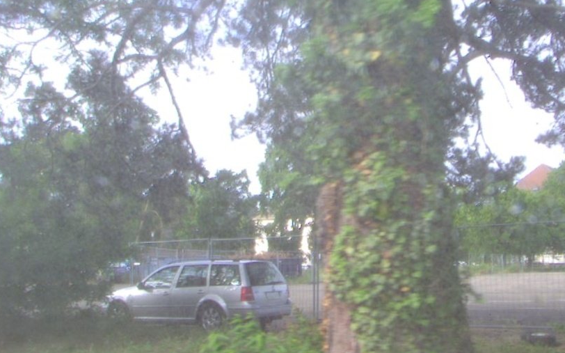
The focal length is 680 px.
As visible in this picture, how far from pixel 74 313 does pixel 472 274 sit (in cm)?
909

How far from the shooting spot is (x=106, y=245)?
37.8 ft

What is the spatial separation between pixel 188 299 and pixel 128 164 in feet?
10.3

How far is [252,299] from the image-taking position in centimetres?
1290

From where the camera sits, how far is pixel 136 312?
13.5 meters

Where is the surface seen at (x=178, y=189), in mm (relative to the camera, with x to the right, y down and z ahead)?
(-1861, 245, 12533)

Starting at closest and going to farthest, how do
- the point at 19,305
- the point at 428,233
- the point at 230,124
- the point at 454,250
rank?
the point at 428,233, the point at 454,250, the point at 19,305, the point at 230,124

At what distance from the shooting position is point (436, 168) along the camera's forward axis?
164 inches

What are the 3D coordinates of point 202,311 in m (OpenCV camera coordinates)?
(-1.57, 2.55, 13.33)

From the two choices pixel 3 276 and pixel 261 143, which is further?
pixel 261 143

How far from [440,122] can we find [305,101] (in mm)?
810

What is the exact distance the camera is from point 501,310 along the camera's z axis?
61.3 ft

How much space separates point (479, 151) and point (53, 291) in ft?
23.8

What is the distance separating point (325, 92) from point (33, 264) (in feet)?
24.8

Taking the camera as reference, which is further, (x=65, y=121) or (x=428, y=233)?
(x=65, y=121)

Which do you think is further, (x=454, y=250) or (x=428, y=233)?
(x=454, y=250)

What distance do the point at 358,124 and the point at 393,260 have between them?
2.54 feet

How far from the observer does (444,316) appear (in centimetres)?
394

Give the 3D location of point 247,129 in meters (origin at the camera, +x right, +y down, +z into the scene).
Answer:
(-0.64, -0.83, 13.21)

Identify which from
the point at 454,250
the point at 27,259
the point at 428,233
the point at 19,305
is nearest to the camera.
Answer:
the point at 428,233

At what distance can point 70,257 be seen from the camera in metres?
10.2

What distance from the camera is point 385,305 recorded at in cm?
388

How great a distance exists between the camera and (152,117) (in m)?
10.4
